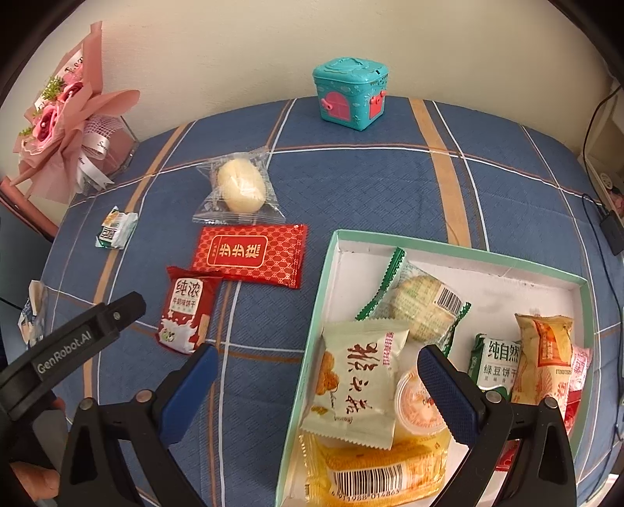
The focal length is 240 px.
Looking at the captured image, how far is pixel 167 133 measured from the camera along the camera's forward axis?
36.1 cm

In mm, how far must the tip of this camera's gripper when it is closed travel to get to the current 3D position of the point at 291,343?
62

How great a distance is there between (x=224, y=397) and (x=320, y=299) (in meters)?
0.118

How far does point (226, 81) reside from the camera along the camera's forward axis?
12.39 inches

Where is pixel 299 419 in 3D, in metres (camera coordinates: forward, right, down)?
(0.146, -0.012, 0.101)

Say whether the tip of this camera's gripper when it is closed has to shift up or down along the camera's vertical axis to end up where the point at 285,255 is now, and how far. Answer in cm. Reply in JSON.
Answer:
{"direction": "up", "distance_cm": 5.3}

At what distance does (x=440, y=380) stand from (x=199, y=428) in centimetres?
19.8

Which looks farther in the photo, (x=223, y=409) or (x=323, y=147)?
(x=323, y=147)

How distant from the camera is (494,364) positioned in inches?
5.11

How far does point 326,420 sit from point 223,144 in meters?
0.355

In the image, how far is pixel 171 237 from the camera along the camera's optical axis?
0.243 m

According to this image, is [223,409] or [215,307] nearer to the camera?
[223,409]

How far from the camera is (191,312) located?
0.593ft

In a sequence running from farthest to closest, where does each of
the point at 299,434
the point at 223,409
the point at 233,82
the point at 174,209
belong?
the point at 233,82 > the point at 174,209 > the point at 223,409 > the point at 299,434

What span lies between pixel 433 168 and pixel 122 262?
0.405m

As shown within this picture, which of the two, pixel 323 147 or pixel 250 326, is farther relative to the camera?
pixel 323 147

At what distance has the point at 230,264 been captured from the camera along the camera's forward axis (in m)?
0.208

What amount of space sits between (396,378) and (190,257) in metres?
0.221

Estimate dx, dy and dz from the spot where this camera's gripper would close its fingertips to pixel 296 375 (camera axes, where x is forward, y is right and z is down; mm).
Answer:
(45, -16, 41)

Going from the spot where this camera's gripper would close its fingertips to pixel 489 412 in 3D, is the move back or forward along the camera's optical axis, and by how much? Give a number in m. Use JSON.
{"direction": "back", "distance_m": 0.075}

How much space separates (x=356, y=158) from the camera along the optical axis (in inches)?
9.65

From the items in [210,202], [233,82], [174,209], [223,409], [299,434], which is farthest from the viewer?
[233,82]

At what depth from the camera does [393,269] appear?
18.1 centimetres

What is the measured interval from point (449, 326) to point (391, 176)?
16.2 cm

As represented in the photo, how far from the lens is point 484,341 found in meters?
0.141

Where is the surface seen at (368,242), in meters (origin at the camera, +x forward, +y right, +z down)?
(0.187, 0.041, -0.026)

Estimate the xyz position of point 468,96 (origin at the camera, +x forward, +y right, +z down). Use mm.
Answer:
(278, 276, -325)
